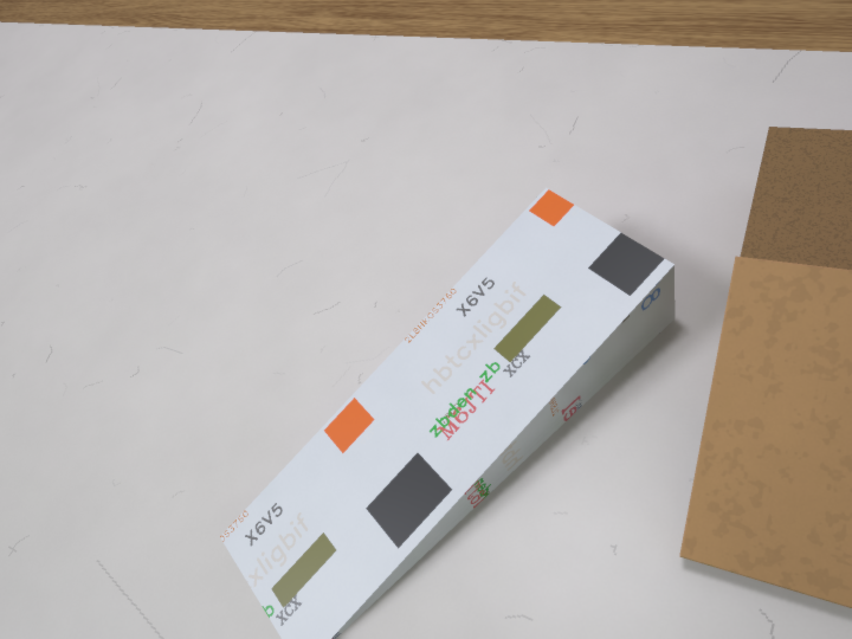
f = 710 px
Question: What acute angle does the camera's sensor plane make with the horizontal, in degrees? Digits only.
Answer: 38

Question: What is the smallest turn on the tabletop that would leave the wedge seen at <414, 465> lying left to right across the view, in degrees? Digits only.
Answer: 39

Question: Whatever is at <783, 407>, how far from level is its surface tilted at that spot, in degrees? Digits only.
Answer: 31

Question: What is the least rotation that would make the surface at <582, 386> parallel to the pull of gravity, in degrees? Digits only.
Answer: 0

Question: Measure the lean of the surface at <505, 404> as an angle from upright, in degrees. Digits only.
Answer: 80

